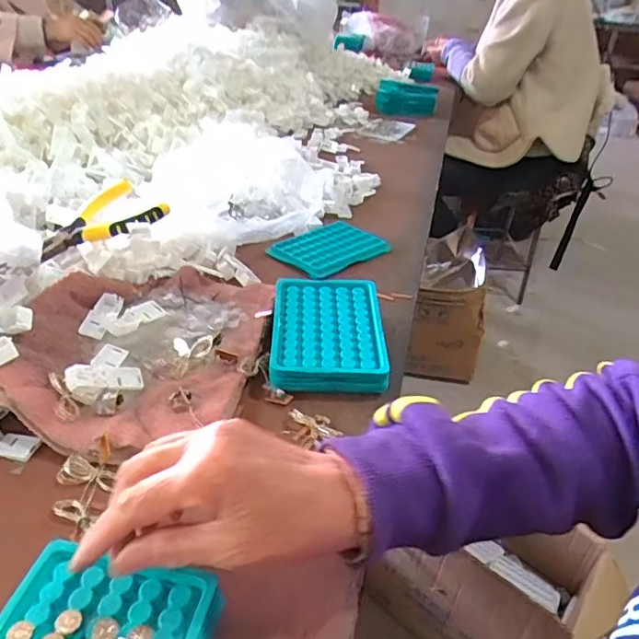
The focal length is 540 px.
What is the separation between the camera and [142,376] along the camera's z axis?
0.43m

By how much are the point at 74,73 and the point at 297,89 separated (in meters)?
0.45

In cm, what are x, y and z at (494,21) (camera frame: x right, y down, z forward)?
(59.2, -100.6, 181.3)

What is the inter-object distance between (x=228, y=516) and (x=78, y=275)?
0.32m

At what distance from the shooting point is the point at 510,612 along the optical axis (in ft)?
2.79

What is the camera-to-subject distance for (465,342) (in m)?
1.47

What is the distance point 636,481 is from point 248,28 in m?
1.26

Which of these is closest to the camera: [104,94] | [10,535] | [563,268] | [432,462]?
[432,462]

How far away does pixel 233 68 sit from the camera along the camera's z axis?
3.465ft

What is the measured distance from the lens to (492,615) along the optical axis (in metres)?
0.86

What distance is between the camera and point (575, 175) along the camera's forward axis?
1.70 m

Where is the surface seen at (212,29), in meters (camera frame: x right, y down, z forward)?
(-0.258, -0.699, 1.293)

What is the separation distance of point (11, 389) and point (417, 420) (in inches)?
11.05

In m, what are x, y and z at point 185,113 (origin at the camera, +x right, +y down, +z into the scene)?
(-0.235, -0.361, 0.941)

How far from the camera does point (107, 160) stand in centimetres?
76.3

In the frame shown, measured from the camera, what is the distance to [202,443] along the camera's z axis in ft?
0.85

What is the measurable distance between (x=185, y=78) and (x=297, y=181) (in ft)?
1.56

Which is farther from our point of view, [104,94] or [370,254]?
[104,94]

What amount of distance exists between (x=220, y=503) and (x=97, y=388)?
0.20 meters

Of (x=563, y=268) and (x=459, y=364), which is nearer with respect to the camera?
(x=459, y=364)

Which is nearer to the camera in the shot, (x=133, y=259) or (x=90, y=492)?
(x=90, y=492)

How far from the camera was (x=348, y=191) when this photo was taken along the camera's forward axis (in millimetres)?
794

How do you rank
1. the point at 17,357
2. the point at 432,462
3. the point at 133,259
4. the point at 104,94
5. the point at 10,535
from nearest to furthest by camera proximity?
the point at 432,462, the point at 10,535, the point at 17,357, the point at 133,259, the point at 104,94
